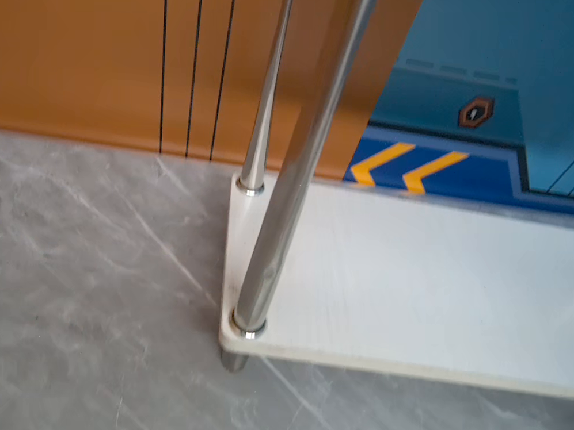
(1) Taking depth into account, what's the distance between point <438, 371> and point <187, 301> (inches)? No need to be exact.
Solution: Approximately 9 inches.
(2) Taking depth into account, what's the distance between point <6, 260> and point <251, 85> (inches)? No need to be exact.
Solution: Approximately 13 inches.
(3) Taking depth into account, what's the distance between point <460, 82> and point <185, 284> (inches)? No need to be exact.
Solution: Approximately 16 inches.
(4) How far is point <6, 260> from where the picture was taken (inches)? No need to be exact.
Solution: Approximately 14 inches.
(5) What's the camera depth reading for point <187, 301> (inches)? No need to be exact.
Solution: Approximately 15 inches.
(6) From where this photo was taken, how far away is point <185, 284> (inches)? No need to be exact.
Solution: Approximately 15 inches.
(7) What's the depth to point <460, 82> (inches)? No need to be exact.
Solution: Approximately 21 inches.
